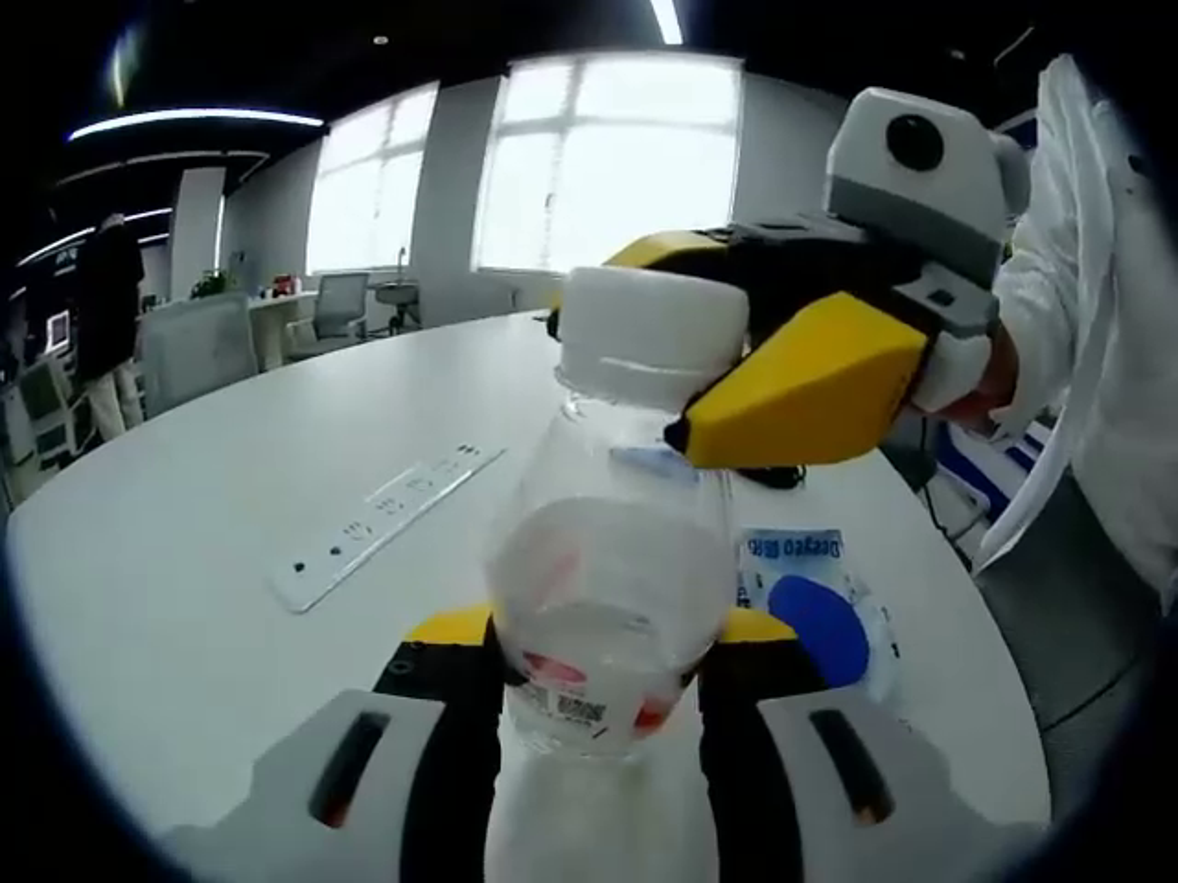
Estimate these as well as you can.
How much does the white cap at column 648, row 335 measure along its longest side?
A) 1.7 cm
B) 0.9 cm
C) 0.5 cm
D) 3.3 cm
D)
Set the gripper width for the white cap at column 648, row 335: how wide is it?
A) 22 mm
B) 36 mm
A)
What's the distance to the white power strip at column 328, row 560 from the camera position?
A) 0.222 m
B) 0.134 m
A)
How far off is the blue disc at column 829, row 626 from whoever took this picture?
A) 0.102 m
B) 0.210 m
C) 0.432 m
B)
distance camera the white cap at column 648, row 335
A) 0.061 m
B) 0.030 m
A)
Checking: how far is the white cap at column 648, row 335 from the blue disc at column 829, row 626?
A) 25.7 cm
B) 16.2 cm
A)
